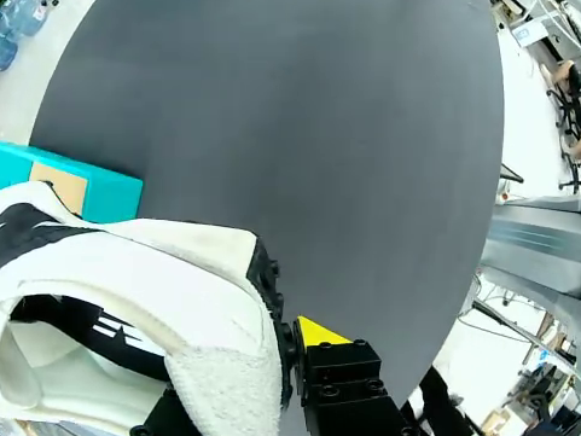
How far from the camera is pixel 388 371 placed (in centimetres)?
44.1

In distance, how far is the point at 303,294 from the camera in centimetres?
39.3

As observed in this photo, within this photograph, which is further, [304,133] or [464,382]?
[464,382]

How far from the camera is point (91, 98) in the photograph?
31.0 cm

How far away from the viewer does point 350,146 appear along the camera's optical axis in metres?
0.380

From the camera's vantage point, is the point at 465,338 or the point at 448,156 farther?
the point at 465,338

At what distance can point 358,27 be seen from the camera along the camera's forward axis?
36.1cm

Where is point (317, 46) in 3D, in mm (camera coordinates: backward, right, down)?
(-356, 48, -286)

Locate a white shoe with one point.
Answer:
[132, 289]

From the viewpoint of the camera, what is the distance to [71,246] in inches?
2.45

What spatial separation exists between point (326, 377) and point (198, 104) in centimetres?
38.3

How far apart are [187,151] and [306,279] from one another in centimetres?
26.6

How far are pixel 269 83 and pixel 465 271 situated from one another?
20.40 inches

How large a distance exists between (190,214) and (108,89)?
27.4 centimetres

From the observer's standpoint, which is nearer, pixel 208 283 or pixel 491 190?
pixel 208 283

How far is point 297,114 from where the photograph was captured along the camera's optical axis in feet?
1.194

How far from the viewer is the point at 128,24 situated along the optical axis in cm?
30.1

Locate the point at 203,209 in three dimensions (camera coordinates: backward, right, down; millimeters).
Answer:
(-360, -127, -13)
